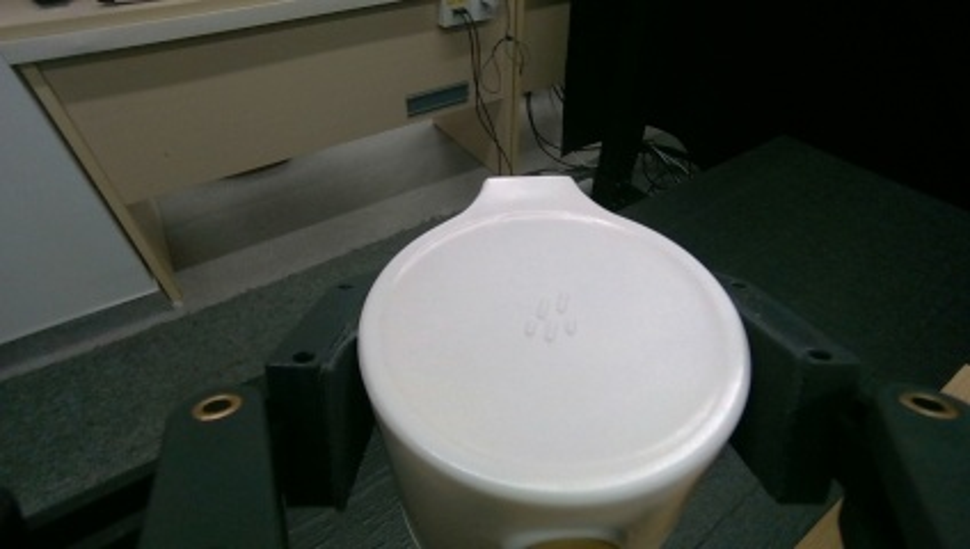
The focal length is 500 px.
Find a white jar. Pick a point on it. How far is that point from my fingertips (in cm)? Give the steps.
Where the fingertips would meet: at (527, 309), depth ≈ 11.4 cm
White jar: at (554, 341), depth ≈ 7.7 cm
Ahead = object depth - fingertip depth = 7.7 - 11.4 = -3.7 cm
Right of the fingertips ≈ 0.1 cm
Down from the fingertips ≈ 0.3 cm
Distance = √(ahead² + right² + down²) = √((-3.7)² + 0.1² + 0.3²) = 3.7 cm
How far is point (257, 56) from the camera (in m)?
1.218
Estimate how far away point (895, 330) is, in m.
0.284
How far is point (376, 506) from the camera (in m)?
0.239
